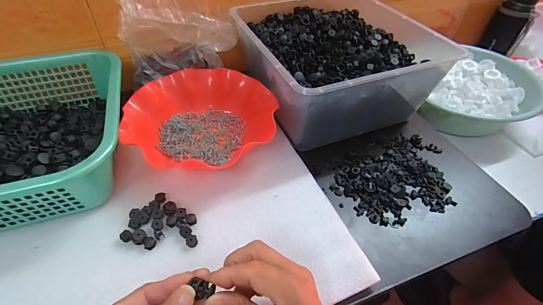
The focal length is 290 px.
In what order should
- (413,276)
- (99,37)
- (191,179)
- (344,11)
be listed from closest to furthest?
(413,276) → (191,179) → (99,37) → (344,11)

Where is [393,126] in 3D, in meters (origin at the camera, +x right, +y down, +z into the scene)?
(0.223, -0.048, 0.535)

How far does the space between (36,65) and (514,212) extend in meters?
0.765

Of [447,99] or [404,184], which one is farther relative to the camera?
[447,99]

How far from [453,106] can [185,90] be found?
0.548m

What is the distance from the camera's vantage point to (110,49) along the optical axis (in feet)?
1.676

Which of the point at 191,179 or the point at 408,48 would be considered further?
the point at 408,48

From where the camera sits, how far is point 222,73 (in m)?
0.507

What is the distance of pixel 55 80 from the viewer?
0.477 metres

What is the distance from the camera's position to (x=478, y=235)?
0.388m

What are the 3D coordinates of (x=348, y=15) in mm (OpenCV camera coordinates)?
(161, -290, 602)

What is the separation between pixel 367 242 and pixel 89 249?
13.45 inches

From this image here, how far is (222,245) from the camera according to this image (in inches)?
13.89

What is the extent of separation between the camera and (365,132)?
50.8cm

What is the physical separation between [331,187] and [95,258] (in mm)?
318

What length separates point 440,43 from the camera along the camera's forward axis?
47.5 cm

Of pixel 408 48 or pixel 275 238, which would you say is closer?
pixel 275 238

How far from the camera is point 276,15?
1.851 ft

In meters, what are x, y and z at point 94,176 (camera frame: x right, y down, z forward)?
(-0.215, 0.029, 0.343)

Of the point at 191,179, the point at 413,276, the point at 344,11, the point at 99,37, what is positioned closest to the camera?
the point at 413,276

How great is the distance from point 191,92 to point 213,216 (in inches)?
9.23

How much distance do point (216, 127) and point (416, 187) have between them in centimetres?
33.0

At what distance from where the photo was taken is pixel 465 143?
2.185 feet
